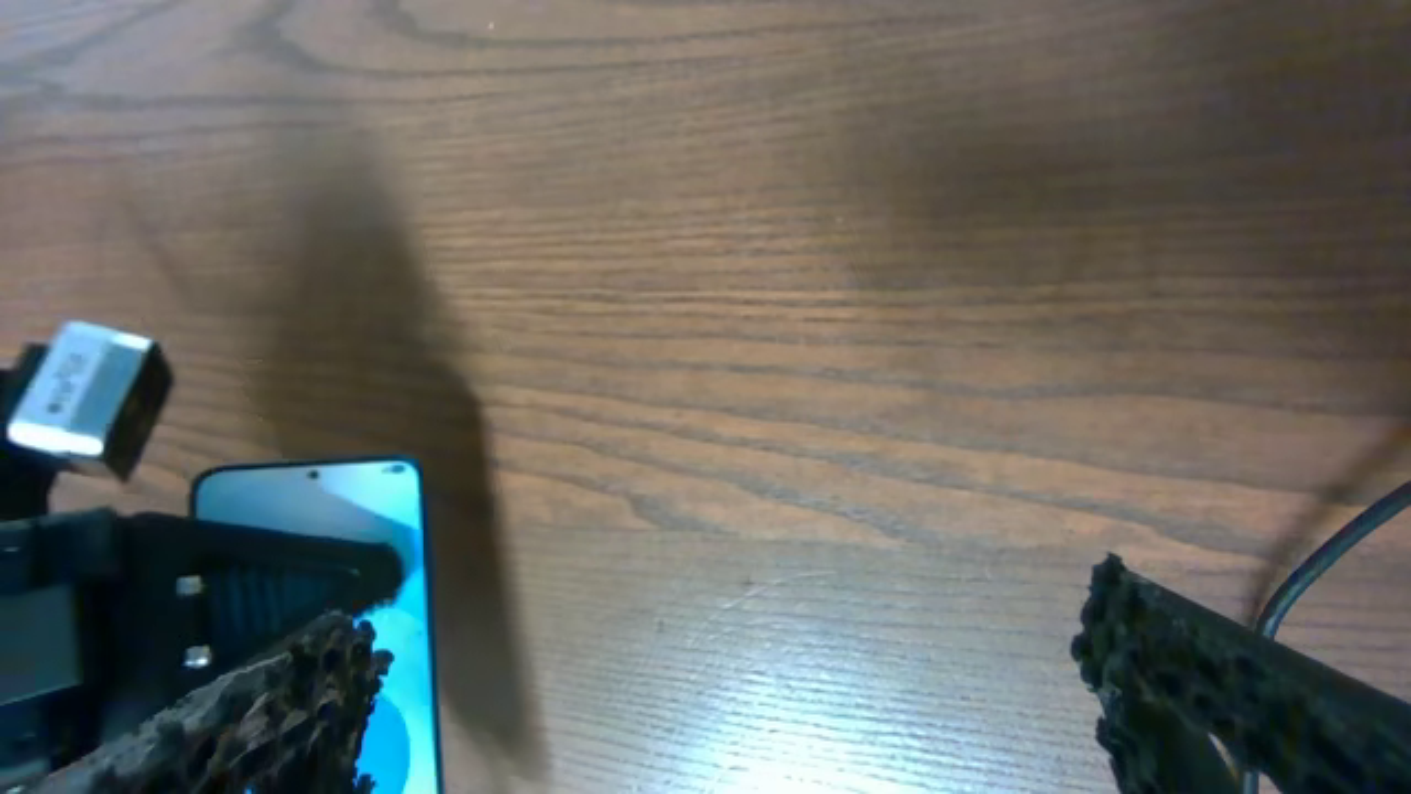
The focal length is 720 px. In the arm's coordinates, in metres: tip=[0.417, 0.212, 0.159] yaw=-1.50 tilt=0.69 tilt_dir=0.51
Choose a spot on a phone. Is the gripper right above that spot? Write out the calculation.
Phone: at (349, 499)
Spot straight below the gripper: (859, 577)
Gap right in the image: about -0.164 m
Gap up in the image: about 0.026 m
Image right, in the arm's axes = (cos(yaw), sin(yaw)) = (cos(-1.50), sin(-1.50)) = (0.071, -0.997)
Image up, in the arm's axes = (-sin(yaw), cos(yaw)) = (0.997, 0.071)
Move = gap right * image right + gap up * image up = -0.164 * (0.071, -0.997) + 0.026 * (0.997, 0.071) = (0.014, 0.165) m
New position = tip + move = (0.417, 0.212) + (0.014, 0.165) = (0.431, 0.377) m
Length of the move = sqrt(0.014^2 + 0.165^2) = 0.166 m
Lined up (within 0.02 m)? 0.166 >= 0.02, so no
